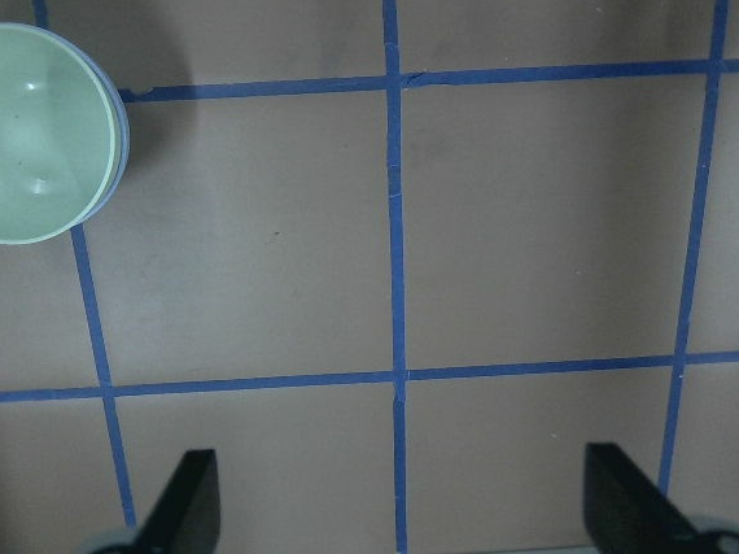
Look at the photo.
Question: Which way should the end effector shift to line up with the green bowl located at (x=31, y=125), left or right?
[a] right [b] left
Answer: [b] left

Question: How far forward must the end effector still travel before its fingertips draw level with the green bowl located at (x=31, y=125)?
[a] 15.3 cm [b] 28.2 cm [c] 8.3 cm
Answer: [b] 28.2 cm

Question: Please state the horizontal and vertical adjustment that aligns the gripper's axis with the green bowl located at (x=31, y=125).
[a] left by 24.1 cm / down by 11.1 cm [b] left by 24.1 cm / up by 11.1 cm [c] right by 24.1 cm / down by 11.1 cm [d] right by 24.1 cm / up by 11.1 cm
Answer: [b] left by 24.1 cm / up by 11.1 cm

